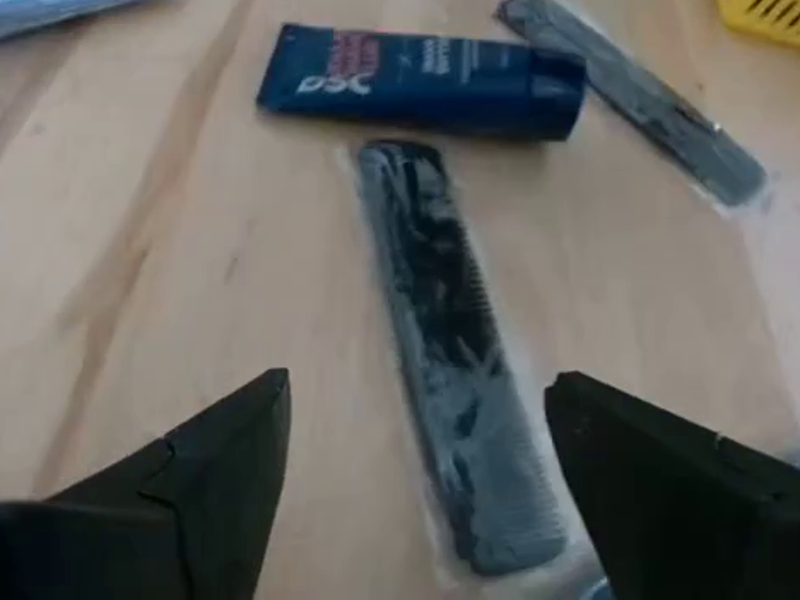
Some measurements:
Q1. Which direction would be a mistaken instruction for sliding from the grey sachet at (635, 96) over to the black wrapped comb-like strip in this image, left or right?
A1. right

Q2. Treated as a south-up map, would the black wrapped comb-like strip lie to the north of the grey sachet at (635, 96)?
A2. yes

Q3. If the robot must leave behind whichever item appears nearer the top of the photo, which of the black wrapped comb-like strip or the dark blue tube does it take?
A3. the black wrapped comb-like strip

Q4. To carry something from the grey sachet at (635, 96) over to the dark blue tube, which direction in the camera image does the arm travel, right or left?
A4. left

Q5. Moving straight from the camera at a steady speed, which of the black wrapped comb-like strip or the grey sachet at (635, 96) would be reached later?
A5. the grey sachet

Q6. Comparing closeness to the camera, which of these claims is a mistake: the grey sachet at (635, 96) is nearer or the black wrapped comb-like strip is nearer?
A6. the grey sachet is nearer

